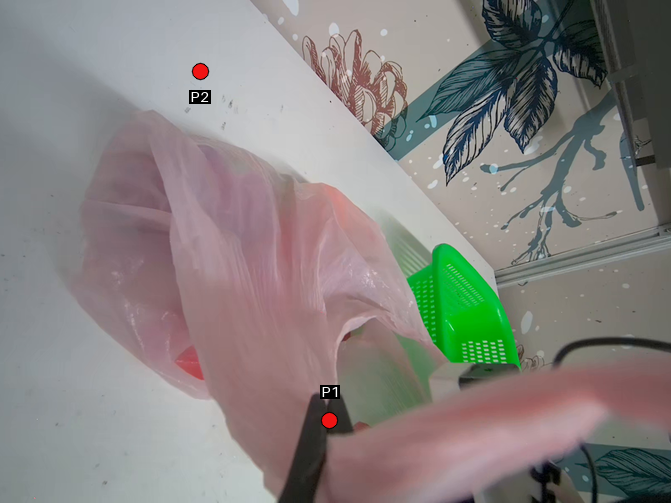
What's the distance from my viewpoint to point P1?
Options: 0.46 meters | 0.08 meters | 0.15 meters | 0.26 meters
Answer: 0.08 meters
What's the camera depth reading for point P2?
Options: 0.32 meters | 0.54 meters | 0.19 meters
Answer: 0.32 meters
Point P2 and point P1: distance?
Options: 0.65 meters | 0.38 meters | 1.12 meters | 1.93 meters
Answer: 0.38 meters
